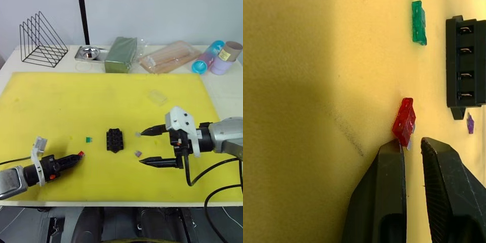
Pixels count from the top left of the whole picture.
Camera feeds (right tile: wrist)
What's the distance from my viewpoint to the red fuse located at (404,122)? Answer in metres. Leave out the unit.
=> 0.100
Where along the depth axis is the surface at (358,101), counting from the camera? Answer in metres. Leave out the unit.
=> 0.081
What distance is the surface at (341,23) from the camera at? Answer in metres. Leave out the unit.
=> 0.075
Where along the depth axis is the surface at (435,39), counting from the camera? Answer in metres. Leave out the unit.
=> 0.150
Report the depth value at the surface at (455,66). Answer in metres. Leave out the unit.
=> 0.166
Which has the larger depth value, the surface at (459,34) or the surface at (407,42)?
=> surface at (459,34)
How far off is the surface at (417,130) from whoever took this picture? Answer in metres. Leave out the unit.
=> 0.123
